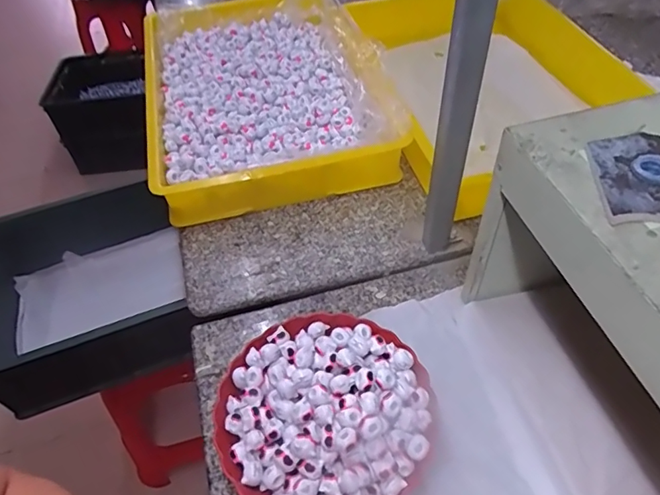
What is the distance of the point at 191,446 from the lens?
3.929 ft

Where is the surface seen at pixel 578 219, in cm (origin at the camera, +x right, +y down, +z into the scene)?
(19.7, -2.2, 40.1)

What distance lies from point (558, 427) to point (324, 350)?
28.1 centimetres

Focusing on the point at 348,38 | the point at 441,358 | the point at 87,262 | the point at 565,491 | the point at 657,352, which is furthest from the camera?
the point at 87,262

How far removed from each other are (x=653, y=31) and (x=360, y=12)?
2.144 feet

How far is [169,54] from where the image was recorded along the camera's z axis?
1.074 metres

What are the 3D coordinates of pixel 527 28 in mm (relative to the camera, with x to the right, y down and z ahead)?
(429, -477, 1106)

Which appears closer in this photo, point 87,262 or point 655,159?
point 655,159

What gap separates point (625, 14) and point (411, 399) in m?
1.107

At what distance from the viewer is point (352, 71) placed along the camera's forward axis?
875 millimetres

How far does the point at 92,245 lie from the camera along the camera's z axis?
3.579ft

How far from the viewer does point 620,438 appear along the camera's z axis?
550 mm

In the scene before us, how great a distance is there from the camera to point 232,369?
1.944 ft

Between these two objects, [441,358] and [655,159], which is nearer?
[655,159]

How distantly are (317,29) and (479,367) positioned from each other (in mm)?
837

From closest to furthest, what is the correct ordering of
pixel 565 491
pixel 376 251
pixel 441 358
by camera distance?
1. pixel 565 491
2. pixel 441 358
3. pixel 376 251

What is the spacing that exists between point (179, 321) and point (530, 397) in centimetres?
55.5

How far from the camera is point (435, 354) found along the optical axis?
2.141 ft

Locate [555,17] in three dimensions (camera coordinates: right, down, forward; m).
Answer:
(0.476, -0.485, 1.073)

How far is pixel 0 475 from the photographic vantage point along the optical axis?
1.035ft

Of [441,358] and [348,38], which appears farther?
[348,38]

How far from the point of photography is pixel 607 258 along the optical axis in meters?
0.380

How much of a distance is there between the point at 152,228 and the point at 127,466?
2.118ft
